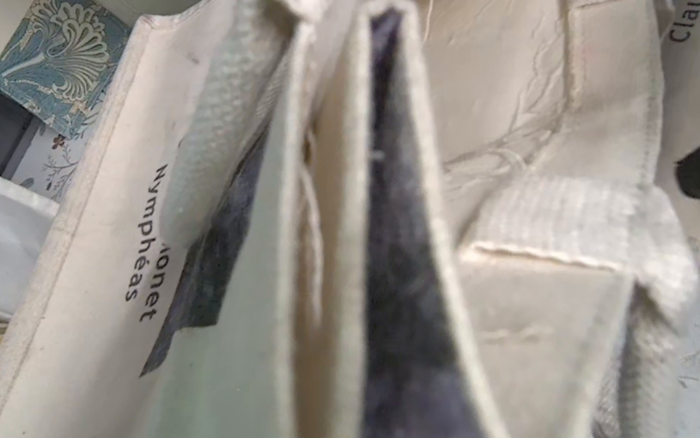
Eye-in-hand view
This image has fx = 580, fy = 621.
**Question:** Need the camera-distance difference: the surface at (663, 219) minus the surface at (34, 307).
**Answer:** Around -11.0 cm.

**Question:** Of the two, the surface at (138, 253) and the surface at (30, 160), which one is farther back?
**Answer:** The surface at (30, 160).

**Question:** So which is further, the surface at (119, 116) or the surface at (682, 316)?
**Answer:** The surface at (119, 116).

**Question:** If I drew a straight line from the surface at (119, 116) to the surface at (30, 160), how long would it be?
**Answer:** Around 39.1 cm.

